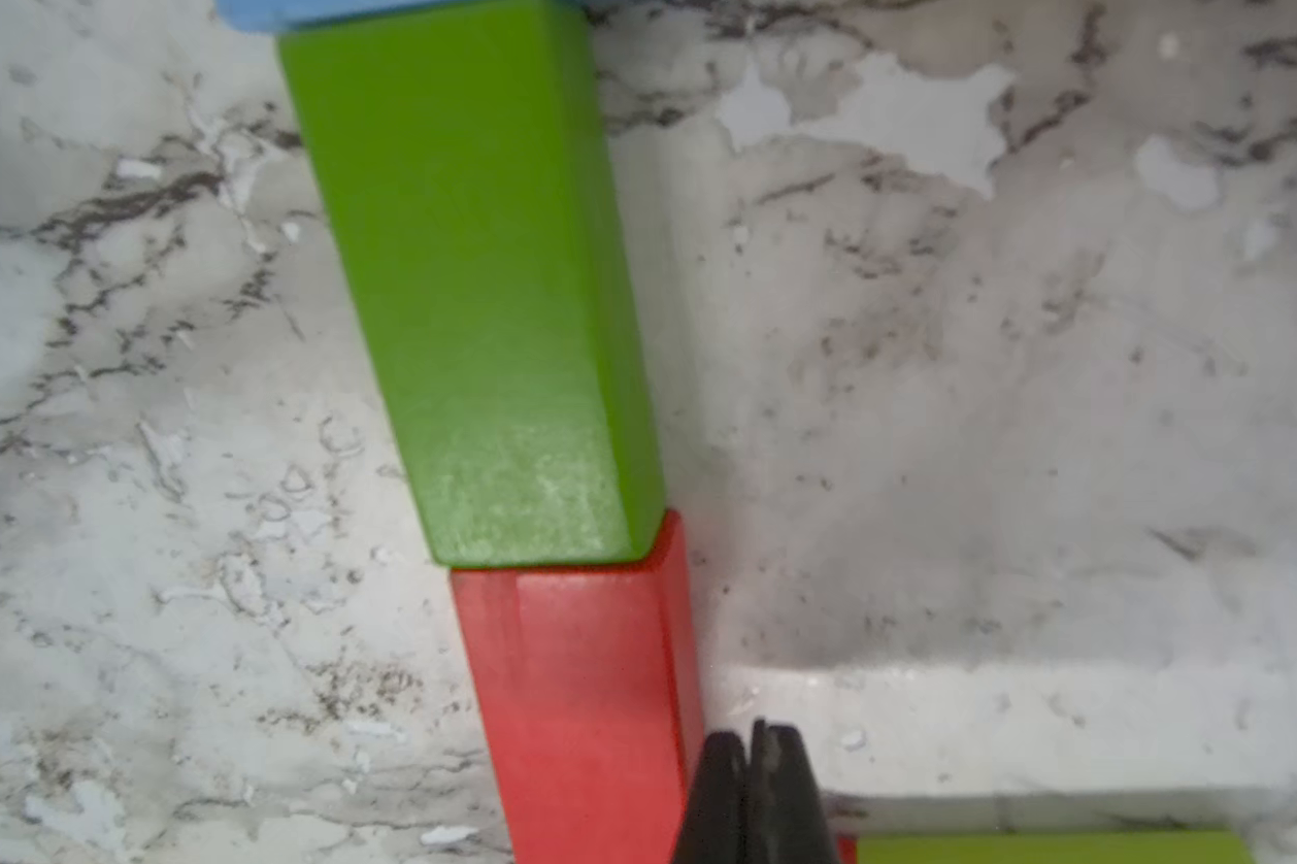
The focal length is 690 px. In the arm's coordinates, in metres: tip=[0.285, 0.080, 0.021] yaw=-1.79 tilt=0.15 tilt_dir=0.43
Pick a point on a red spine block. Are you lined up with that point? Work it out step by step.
Red spine block: at (585, 709)
Going straight down, the gripper lands at: (747, 684)
Offset right in the image ≈ -0.022 m
Offset up in the image ≈ 0.007 m, after correcting for the viewing angle (in raw pixels, the point is below the landing spot)
Image right, in the arm's axes = (cos(yaw), sin(yaw)) = (cos(-1.79), sin(-1.79)) = (-0.217, -0.976)
Image up, in the arm's axes = (-sin(yaw), cos(yaw)) = (0.976, -0.217)
Move = offset right × image right + offset up × image up = -0.022 × (-0.217, -0.976) + 0.007 × (0.976, -0.217) = (0.012, 0.020) m
Target = tip + move = (0.285, 0.080) + (0.012, 0.020) = (0.297, 0.100) m
Length of the move = √(0.012² + 0.020²) = 0.023 m
Lined up (within 0.02 m)? 0.023 ≥ 0.02, so no
